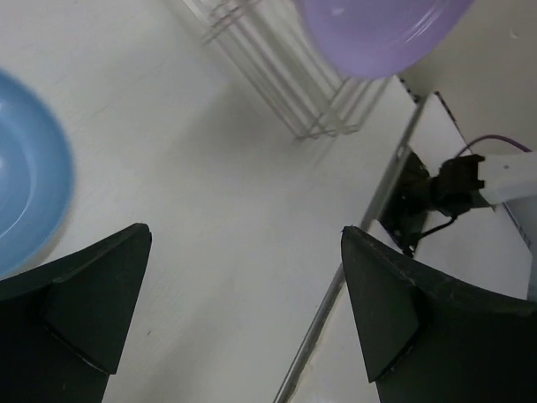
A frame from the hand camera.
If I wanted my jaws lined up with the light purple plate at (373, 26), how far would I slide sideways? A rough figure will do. Maybe 9cm right.
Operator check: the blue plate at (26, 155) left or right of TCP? Left.
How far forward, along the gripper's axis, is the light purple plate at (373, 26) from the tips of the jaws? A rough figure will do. The light purple plate at (373, 26) is 19cm ahead.
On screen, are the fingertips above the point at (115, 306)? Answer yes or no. Yes.
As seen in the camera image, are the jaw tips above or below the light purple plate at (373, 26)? The jaw tips appear below the light purple plate at (373, 26) in the camera image.
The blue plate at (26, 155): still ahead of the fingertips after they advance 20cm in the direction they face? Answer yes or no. No
